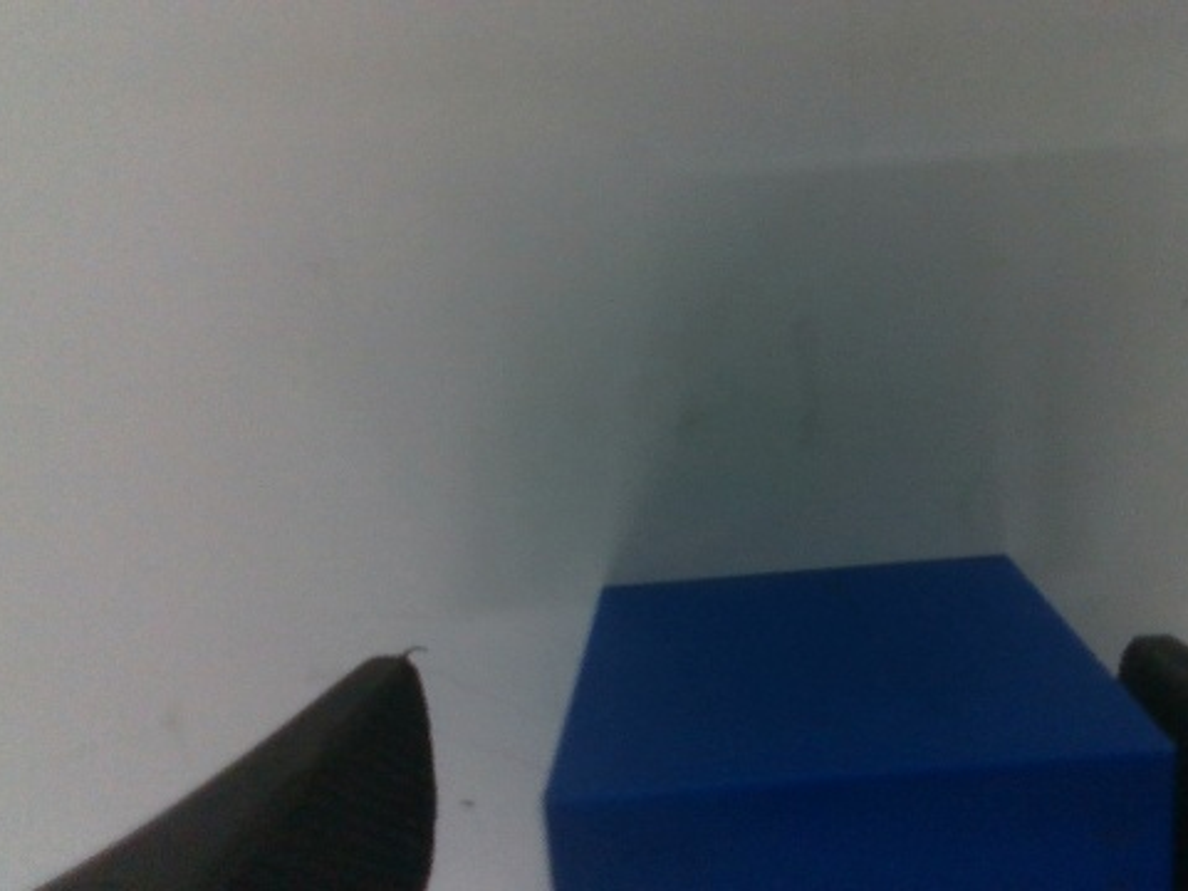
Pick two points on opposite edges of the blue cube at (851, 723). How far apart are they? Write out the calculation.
Real size: about 5.5 cm
Edge pixels: (568, 723), (1152, 723)
Size in pixels = 1152 - 568 = 584 px
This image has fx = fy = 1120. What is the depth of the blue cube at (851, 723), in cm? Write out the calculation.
Distance from the camera = focal length * real size / size in pixels = 1120 * 5.5 / 584 = 10.5 cm
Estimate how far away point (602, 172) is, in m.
0.134
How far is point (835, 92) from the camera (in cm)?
13.3
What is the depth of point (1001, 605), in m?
0.131
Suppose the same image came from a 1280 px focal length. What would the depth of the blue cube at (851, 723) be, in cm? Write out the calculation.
Distance from the camera = focal length * real size / size in pixels = 1280 * 5.5 / 584 = 12.1 cm
